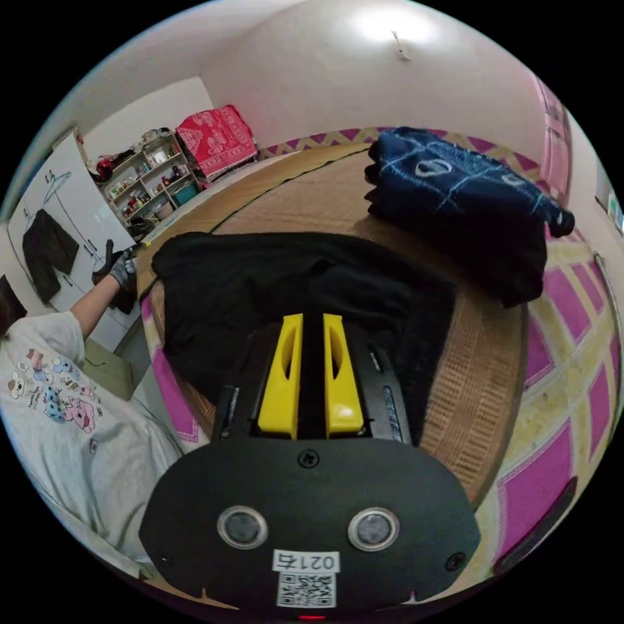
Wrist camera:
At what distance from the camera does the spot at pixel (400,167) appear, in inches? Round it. It's roughly 8 inches from the lens.
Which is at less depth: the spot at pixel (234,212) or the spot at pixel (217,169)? The spot at pixel (234,212).
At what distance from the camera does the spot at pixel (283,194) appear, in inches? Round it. Estimated at 25 inches.
